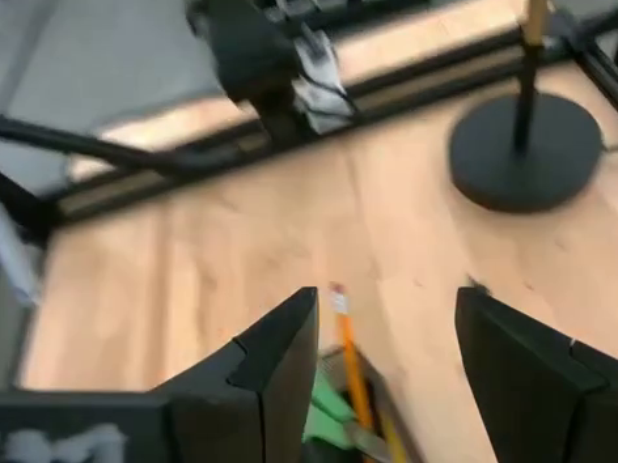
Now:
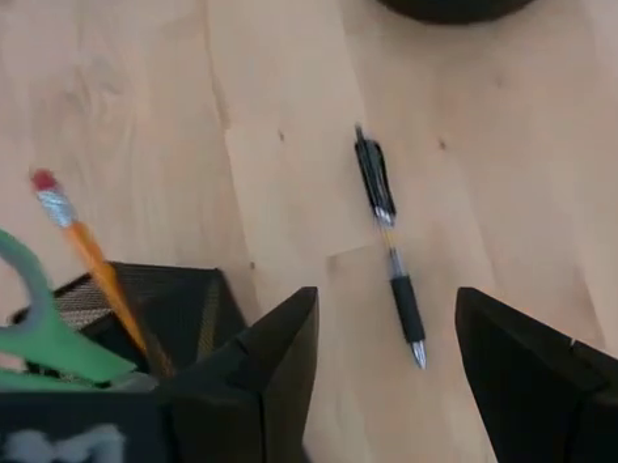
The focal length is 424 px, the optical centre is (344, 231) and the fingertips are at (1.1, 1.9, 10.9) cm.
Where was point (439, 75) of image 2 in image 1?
[519, 243]
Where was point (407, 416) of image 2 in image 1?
out of view
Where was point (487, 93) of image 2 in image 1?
[555, 254]
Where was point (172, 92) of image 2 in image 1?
[340, 258]
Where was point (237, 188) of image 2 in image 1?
[388, 318]
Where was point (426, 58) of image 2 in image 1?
[508, 234]
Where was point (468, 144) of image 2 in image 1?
[547, 286]
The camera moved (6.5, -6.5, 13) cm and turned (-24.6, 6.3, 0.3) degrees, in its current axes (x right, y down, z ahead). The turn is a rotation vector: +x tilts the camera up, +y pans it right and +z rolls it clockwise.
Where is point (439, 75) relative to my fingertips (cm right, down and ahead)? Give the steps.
Same point in image 1: (519, 243)
Lens distortion: small
With the camera's turn undone = (519, 243) rotated by (24.6, -6.3, -0.3) degrees = (478, 54)
Disparity in x = 478 - 439 = 39 px
Pixels from centre = 478 - 344 = 134 px
Depth = (focal length × move right - pixels from centre × move ahead) / disparity = (424 × 6.5 - 134 × 13) / 39 = (2756 - 1742) / 39 = 1014 / 39 = 26.0 cm
Right of the camera = (x - centre x) × depth / focal length = (439 - 344) × 26.0 / 424 = 5.8 cm
Down from the camera = (y - centre y) × depth / focal length = (75 - 231) × 26.0 / 424 = -9.6 cm
Offset = (right, down, depth) - fingertips = (5.8, -9.6, 26.0) - (1.1, 1.9, 10.9) = (4.7, -11.5, 15.1) cm
Would the fingertips close on that exact spot? no
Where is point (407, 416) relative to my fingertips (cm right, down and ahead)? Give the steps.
Same point in image 1: out of view, so can't triangulate
Depth by eye ≈ 23.9 cm
Right of the camera = (x - centre x) × depth / focal length = (407 - 344) × 23.9 / 424 = 3.6 cm
Down from the camera = (y - centre y) × depth / focal length = (416 - 231) × 23.9 / 424 = 10.4 cm
Offset = (right, down, depth) - fingertips = (3.6, 10.4, 23.9) - (1.1, 1.9, 10.9) = (2.5, 8.5, 13.0) cm
Would the fingertips close on that exact spot? no
